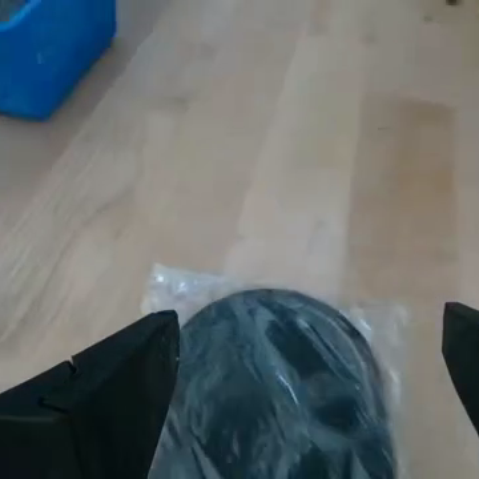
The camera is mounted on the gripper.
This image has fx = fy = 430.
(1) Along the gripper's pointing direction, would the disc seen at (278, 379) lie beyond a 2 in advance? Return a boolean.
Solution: False
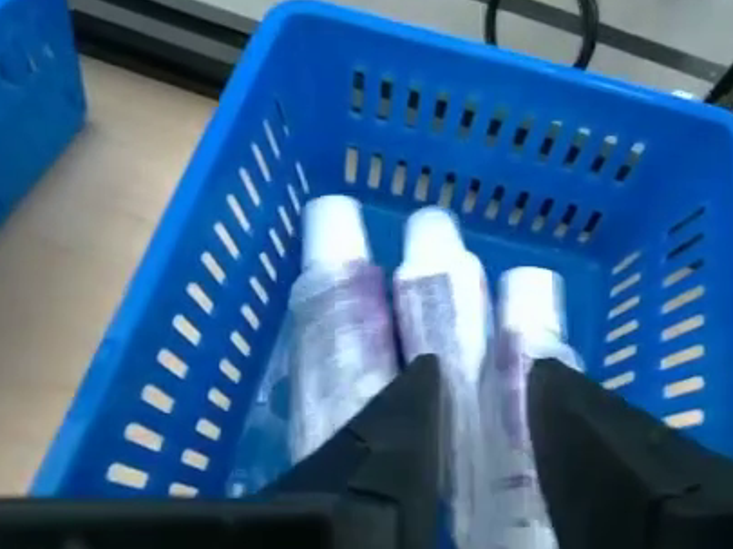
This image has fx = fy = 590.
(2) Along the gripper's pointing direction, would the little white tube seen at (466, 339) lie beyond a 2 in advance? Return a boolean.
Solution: False
